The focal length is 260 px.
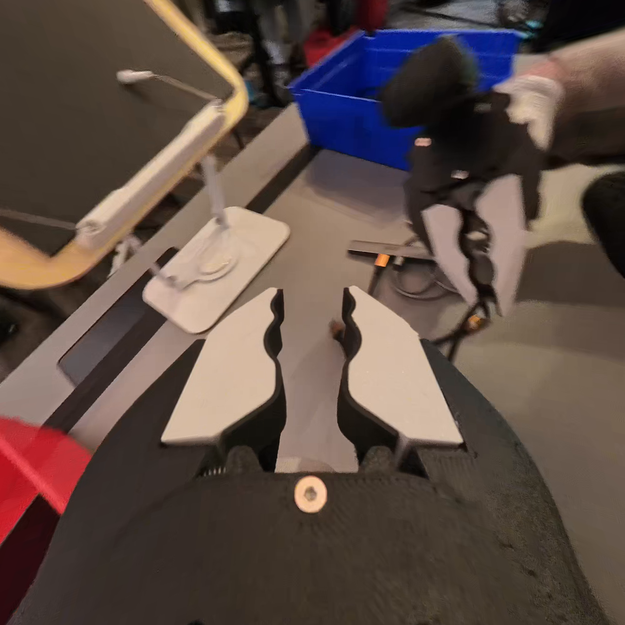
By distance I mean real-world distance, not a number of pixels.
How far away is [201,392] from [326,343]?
25.4cm

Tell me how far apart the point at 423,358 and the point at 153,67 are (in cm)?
40.3

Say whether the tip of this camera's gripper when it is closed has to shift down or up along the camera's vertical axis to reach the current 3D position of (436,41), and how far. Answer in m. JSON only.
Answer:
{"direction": "up", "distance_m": 0.121}

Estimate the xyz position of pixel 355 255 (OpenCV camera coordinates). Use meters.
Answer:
(0.062, -0.082, 0.378)

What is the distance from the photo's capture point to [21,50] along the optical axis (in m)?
0.236

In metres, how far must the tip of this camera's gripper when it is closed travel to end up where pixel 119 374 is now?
0.368

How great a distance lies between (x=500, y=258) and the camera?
19.1 centimetres

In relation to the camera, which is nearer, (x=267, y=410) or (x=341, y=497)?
(x=341, y=497)

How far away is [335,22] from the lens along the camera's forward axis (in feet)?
6.628

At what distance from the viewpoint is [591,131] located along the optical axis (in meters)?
0.219

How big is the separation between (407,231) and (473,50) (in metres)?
0.330

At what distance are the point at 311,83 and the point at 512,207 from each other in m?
0.482

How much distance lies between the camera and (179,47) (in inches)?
11.84

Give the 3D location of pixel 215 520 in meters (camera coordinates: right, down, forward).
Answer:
(-0.017, 0.036, 0.045)

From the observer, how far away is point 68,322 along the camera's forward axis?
0.445m

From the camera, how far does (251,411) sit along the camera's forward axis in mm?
68

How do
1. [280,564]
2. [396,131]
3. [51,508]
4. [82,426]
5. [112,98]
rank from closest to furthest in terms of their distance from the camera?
[280,564]
[51,508]
[112,98]
[82,426]
[396,131]

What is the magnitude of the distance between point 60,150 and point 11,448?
0.888 feet

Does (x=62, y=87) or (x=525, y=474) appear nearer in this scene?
(x=525, y=474)

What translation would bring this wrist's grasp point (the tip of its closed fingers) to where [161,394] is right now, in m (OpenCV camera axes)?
(-0.042, 0.033, -0.070)

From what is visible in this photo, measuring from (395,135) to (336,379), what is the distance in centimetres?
37.1

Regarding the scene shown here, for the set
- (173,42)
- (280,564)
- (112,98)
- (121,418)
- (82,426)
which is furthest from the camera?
(82,426)

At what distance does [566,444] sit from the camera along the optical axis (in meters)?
0.228

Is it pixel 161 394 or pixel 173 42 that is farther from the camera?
pixel 173 42

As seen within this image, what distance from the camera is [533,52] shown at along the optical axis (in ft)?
4.106

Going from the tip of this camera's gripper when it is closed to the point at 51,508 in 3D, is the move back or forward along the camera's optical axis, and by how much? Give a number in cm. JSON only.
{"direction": "forward", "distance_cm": 9.2}

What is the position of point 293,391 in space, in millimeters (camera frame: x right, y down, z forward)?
(-22, 91, 304)
